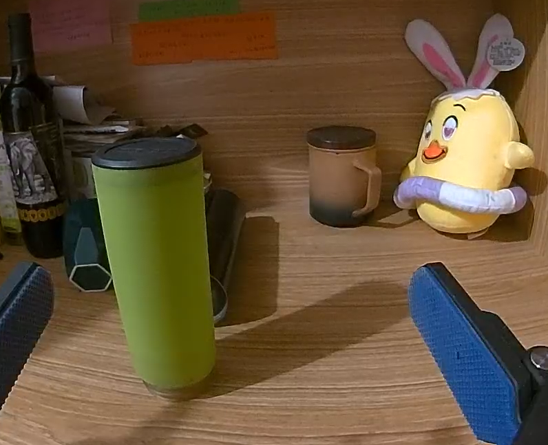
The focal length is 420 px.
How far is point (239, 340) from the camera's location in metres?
0.36

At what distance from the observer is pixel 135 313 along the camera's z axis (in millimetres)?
258

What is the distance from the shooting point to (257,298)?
0.42 meters

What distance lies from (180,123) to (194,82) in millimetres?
64

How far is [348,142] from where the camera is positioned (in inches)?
20.10

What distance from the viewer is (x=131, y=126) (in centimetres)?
52.3

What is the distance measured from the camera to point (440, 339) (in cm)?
9.9

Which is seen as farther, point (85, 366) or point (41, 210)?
point (41, 210)

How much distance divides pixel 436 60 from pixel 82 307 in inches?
20.47

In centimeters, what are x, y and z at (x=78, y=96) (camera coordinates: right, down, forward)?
(-23.9, -14.9, 46.7)

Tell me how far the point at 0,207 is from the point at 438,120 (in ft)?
1.89

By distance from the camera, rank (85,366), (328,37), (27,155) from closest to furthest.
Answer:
(85,366) → (27,155) → (328,37)

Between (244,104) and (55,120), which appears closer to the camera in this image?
(55,120)

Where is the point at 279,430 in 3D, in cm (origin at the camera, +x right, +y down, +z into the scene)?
(0.7, 14.3, 26.9)

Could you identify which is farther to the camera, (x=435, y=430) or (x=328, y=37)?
(x=328, y=37)

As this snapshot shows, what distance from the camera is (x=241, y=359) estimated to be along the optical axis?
0.34 m

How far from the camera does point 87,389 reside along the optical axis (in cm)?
29.4

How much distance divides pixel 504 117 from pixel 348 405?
1.164 ft

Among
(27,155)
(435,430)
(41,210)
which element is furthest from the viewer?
(41,210)

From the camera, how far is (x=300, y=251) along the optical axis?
1.666 feet

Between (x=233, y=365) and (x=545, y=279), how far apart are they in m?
0.34

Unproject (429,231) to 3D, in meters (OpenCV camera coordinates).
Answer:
(0.202, 0.017, 0.531)

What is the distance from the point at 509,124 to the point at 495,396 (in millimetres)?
449
